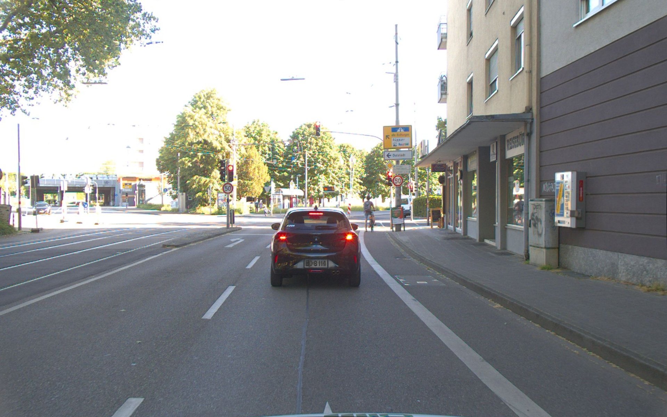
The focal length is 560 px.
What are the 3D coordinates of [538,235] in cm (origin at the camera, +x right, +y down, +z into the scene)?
(428, 61, 1200)

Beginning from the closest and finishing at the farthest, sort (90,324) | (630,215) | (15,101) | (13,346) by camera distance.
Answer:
(13,346) < (90,324) < (630,215) < (15,101)

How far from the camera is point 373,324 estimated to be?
7.31 metres

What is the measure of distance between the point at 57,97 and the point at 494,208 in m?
27.6

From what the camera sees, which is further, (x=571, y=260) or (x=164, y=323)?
(x=571, y=260)

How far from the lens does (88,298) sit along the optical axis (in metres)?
8.99

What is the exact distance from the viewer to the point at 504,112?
1588 centimetres

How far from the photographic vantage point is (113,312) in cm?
782

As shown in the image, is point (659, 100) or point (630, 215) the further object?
point (630, 215)

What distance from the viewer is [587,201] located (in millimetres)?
10588

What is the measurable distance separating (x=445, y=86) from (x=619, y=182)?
19.4 meters

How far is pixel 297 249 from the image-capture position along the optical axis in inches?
388

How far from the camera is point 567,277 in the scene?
10.3 m

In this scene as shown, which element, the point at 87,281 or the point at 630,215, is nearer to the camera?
the point at 630,215

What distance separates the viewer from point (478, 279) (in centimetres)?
1082

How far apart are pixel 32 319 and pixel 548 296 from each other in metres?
7.38

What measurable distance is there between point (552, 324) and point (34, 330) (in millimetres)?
6394

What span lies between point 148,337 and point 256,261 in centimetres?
862

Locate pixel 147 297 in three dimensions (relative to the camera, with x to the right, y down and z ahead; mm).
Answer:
(-3110, 1431, 9115)

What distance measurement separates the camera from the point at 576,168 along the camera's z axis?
435 inches

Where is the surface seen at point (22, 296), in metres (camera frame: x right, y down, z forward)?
(-5.11, 1.41, 9.05)

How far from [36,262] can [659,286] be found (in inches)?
551

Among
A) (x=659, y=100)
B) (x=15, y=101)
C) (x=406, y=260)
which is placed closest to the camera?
(x=659, y=100)
